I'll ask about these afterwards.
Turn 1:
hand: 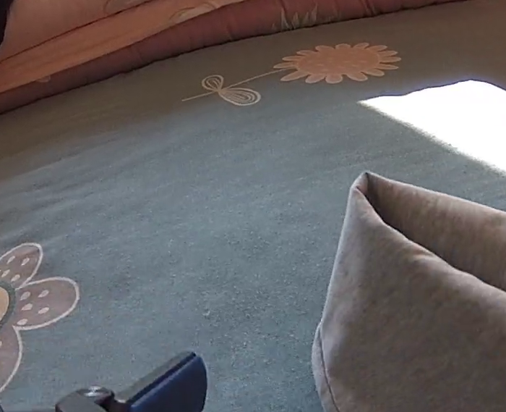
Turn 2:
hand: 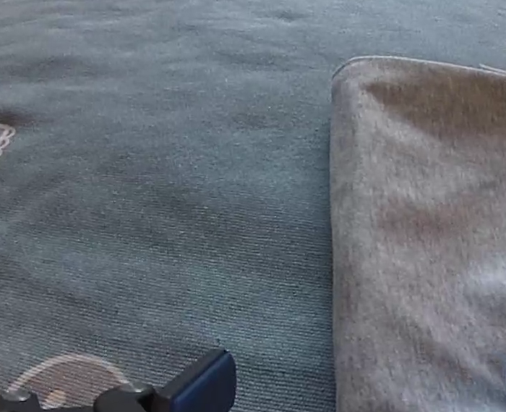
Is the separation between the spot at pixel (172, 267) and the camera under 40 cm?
Yes
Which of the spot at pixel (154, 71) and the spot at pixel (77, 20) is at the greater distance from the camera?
The spot at pixel (77, 20) lies farther out.
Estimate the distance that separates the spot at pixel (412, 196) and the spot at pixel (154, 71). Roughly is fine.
Around 19 cm.
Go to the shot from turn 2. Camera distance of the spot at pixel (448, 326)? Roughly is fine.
It's about 15 cm away.
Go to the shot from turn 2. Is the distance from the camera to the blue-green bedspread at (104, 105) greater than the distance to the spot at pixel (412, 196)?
Yes
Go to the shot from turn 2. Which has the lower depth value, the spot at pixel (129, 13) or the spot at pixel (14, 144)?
the spot at pixel (14, 144)
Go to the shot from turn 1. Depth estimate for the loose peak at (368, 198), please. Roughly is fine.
22 cm or so.
